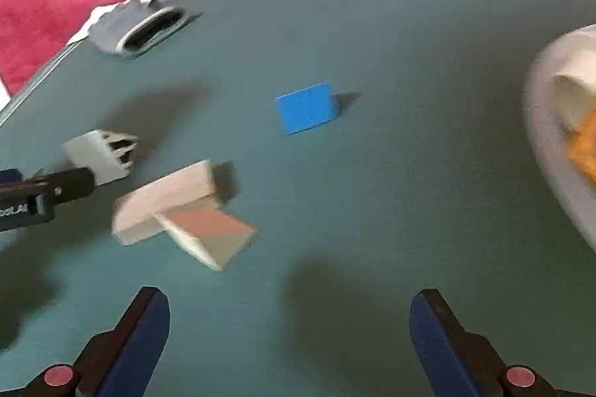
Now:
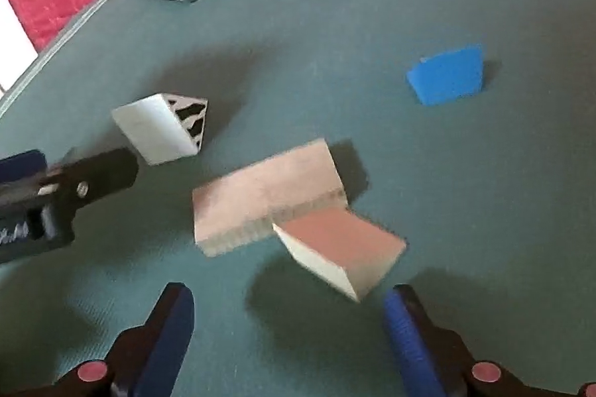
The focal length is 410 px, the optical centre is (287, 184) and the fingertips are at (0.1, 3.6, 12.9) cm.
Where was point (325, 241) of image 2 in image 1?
[198, 230]
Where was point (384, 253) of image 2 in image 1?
[237, 238]
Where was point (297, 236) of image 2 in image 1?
[180, 226]
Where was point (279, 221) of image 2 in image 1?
[168, 216]
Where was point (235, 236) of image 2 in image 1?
[142, 229]
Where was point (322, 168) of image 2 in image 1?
[202, 179]
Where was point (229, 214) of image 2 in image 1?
[137, 213]
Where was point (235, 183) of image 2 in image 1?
[145, 193]
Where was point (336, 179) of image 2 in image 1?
[211, 187]
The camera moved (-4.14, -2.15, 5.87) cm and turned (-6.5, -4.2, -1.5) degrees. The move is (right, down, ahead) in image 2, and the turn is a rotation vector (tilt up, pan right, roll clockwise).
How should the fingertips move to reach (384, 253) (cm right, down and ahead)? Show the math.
Match in image 1: (237, 238)
Lens distortion: small
Without the rotation = (237, 238) rotated by (6.5, 4.2, 1.5) degrees = (267, 190)
Disparity in x = 267 - 384 = -117 px
Pixels from centre = 267 - 287 = -20 px
Depth = (focal length * move right - pixels from centre * move ahead) / disparity = (410 * (-4.14) - (-20) * 5.87) / (-117) = (-1697.4 - (-117.4)) / (-117) = -1580 / (-117) = 13.5 cm
Right of the camera = (x - centre x) * depth / focal length = (384 - 287) * 13.5 / 410 = 3.2 cm
Down from the camera = (y - centre y) * depth / focal length = (253 - 184) * 13.5 / 410 = 2.3 cm
Offset = (right, down, depth) - fingertips = (3.2, 2.3, 13.5) - (0.1, 3.6, 12.9) = (3.1, -1.3, 0.6) cm
Between the fingers? maybe
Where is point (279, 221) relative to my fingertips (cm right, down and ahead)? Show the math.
Match in image 1: (168, 216)
Lens distortion: small
Without the rotation = (168, 216) rotated by (6.5, 4.2, 1.5) degrees = (200, 167)
Disparity in x = 200 - 279 = -79 px
Pixels from centre = 200 - 287 = -87 px
Depth = (focal length * move right - pixels from centre * move ahead) / disparity = (410 * (-4.14) - (-87) * 5.87) / (-79) = (-1697.4 - (-510.69)) / (-79) = -1186.71 / (-79) = 15.0 cm
Right of the camera = (x - centre x) * depth / focal length = (279 - 287) * 15.0 / 410 = -0.3 cm
Down from the camera = (y - centre y) * depth / focal length = (221 - 184) * 15.0 / 410 = 1.4 cm
Offset = (right, down, depth) - fingertips = (-0.3, 1.4, 15.0) - (0.1, 3.6, 12.9) = (-0.4, -2.2, 2.1) cm
Between the fingers? no
